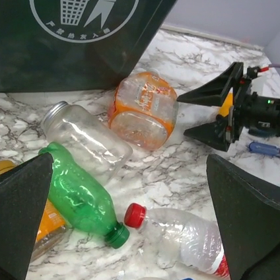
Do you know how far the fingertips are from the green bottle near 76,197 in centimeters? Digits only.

19.2

